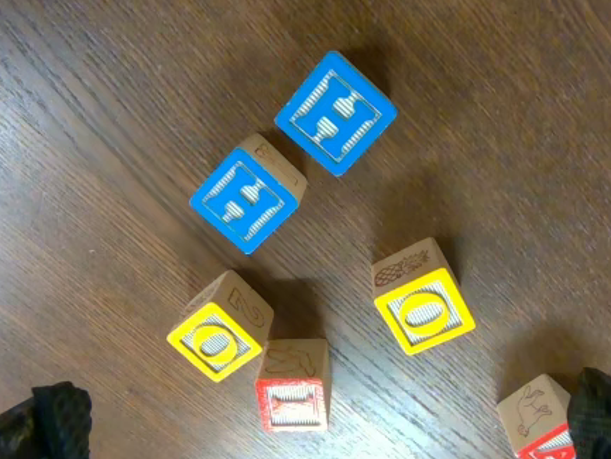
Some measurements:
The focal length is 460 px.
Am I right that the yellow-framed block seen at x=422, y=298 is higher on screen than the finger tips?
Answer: yes
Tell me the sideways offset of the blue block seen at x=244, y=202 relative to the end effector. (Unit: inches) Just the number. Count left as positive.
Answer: 1.0
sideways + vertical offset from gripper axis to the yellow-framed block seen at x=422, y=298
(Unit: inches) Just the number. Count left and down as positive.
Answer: -1.6, 0.9
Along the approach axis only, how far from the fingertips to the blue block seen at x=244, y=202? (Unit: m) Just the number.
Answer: 0.084
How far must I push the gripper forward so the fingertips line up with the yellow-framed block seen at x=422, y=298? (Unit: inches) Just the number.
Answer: 3.0
